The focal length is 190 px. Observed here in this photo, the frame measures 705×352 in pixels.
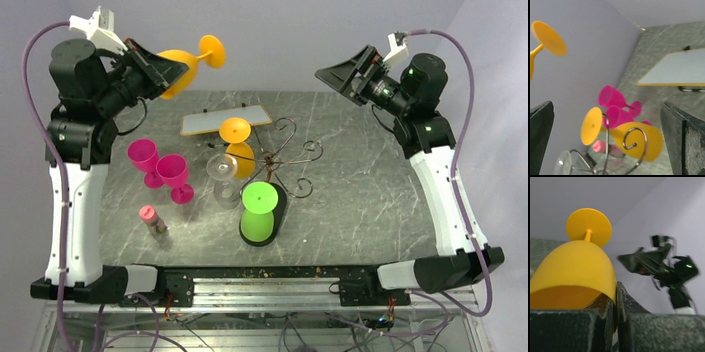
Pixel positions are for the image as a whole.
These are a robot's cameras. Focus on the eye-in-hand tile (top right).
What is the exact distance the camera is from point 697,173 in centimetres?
9.3

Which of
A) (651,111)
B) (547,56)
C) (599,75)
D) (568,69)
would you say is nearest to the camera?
(651,111)

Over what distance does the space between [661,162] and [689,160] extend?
21.74 inches

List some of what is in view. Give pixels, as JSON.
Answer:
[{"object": "rack", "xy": [632, 171]}]

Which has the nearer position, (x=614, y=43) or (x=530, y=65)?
(x=530, y=65)

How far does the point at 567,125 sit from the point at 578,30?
444 mm

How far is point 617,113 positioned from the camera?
2.173 ft

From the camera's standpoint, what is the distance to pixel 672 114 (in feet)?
0.42

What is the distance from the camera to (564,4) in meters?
0.78

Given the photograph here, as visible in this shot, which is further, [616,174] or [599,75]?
[599,75]

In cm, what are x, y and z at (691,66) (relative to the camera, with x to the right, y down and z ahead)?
(21.8, -6.3, 55.4)

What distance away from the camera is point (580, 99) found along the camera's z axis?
0.90 m

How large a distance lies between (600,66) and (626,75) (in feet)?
0.44

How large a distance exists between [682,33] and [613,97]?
387 mm

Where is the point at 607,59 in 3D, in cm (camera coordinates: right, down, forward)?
(-5.3, -14.1, 93.7)

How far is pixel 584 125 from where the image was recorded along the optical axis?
39.5 cm

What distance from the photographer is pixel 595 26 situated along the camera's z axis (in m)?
0.87

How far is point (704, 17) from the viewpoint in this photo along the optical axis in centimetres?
68.5
